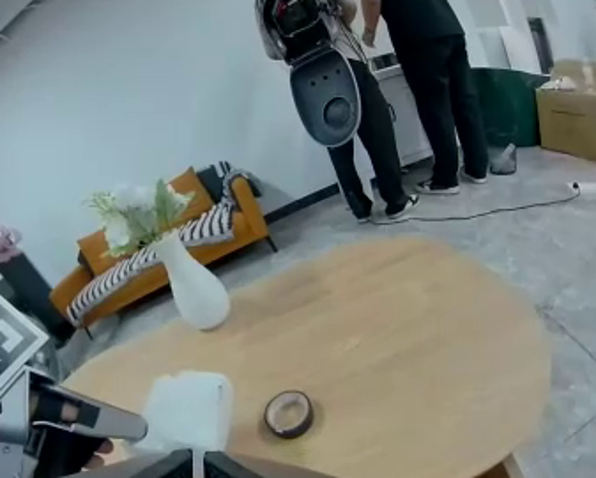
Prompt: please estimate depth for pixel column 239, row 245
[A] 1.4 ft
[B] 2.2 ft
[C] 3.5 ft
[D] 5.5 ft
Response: D

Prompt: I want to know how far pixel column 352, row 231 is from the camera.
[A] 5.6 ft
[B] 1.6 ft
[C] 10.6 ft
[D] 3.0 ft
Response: A

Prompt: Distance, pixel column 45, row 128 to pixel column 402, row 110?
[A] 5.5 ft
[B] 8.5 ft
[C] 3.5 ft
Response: B

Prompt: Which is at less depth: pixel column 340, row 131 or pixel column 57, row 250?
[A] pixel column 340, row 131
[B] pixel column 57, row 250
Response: A

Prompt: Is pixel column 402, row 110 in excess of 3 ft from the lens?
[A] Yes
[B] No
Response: A

